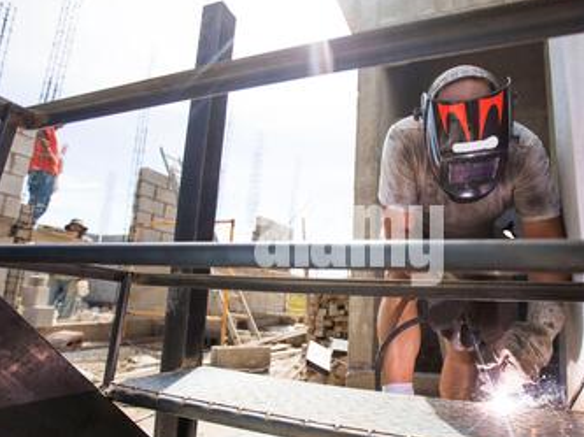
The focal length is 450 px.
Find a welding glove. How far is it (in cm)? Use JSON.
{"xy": [532, 339], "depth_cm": 113.2}
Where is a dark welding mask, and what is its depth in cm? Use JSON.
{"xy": [467, 136], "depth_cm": 101.9}
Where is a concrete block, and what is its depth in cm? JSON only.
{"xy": [241, 357], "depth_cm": 289.5}
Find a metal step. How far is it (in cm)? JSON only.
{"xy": [402, 425], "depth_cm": 64.8}
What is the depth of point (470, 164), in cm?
103.6
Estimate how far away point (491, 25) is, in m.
0.451
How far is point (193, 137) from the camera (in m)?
1.038
